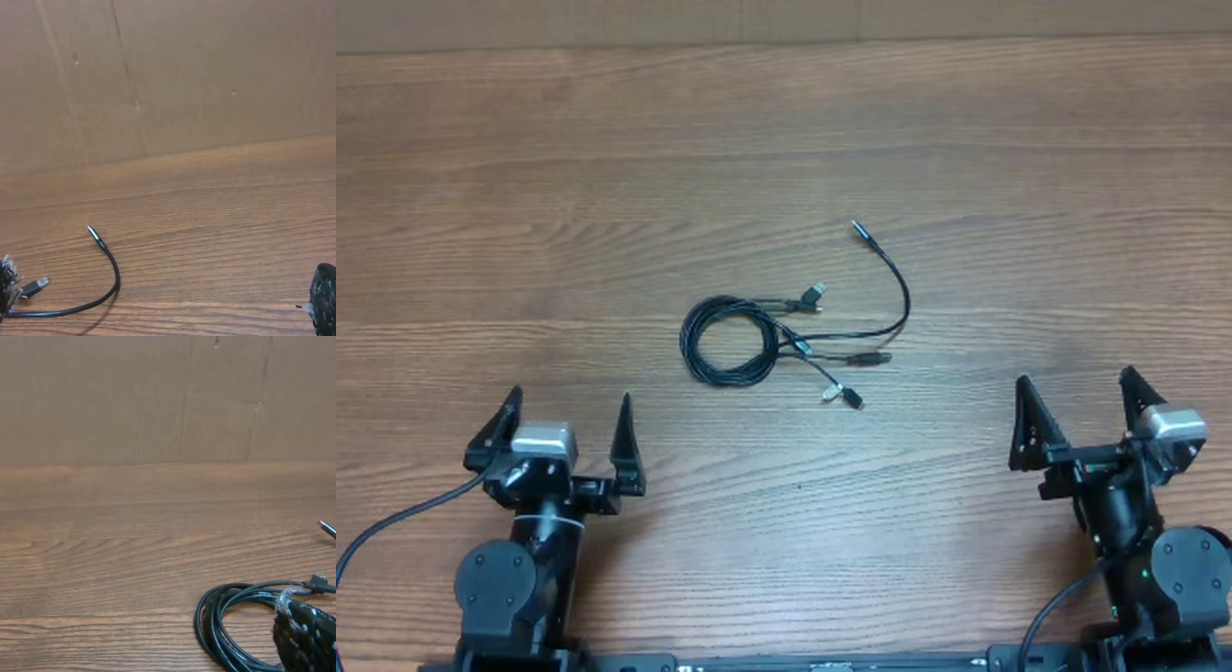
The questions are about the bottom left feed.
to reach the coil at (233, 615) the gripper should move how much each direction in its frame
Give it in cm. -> 10.1 to the right; 15.7 down; 14.9 forward
